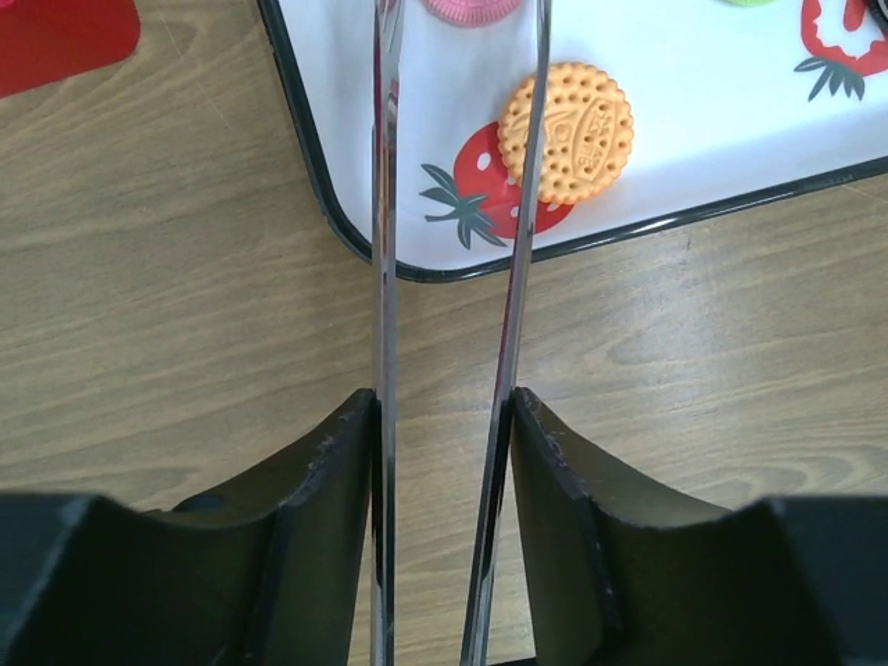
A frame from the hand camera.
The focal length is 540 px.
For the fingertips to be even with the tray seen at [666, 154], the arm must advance 0.099 m.
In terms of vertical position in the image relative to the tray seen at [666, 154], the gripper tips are further down.
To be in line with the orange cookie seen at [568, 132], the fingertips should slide 0.044 m right.
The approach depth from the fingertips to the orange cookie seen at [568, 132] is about 0.095 m.
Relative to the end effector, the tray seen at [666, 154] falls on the right.
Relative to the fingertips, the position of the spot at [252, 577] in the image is lower.
